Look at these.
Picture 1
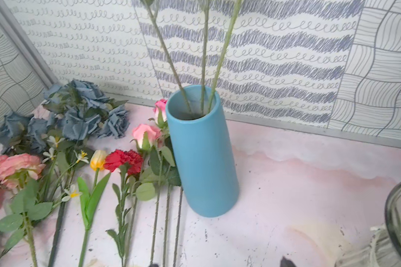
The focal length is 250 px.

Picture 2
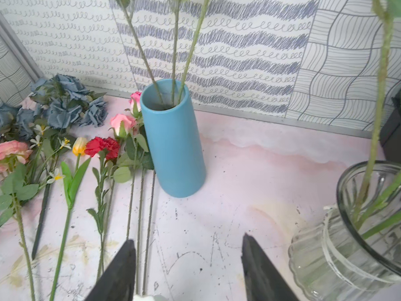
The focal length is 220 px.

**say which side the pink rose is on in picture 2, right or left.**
Left.

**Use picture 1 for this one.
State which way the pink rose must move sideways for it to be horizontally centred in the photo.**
Right.

